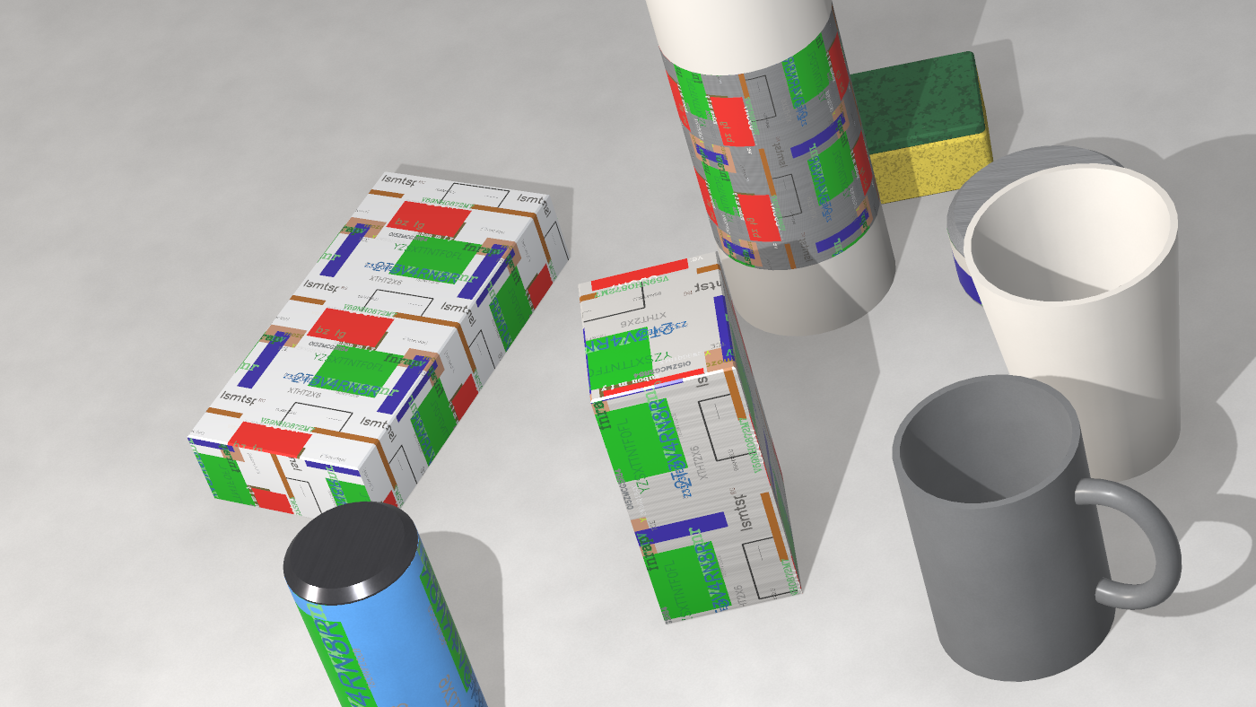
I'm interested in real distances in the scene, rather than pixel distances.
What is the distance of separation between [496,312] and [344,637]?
291 mm

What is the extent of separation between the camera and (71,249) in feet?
5.419

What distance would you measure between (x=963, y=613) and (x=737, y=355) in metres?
0.134

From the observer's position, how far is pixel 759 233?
1437mm

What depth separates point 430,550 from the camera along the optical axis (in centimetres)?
143.0

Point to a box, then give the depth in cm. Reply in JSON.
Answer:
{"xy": [688, 437], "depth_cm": 129.6}

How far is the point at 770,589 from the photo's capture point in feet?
4.445

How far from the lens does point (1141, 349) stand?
4.296 ft

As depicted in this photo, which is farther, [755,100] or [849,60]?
[849,60]

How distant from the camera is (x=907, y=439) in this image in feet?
4.185

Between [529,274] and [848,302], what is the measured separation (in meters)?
0.154

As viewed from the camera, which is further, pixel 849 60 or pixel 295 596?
pixel 849 60

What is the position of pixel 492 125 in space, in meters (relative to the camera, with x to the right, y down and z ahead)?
(-0.067, -0.114, 1.645)

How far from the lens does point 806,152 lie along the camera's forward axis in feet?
4.619

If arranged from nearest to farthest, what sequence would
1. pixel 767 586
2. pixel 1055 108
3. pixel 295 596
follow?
pixel 295 596
pixel 767 586
pixel 1055 108

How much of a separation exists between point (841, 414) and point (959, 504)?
0.200 m

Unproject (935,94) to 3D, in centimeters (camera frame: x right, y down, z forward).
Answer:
(14.1, -11.9, 151.9)

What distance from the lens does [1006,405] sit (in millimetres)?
1289
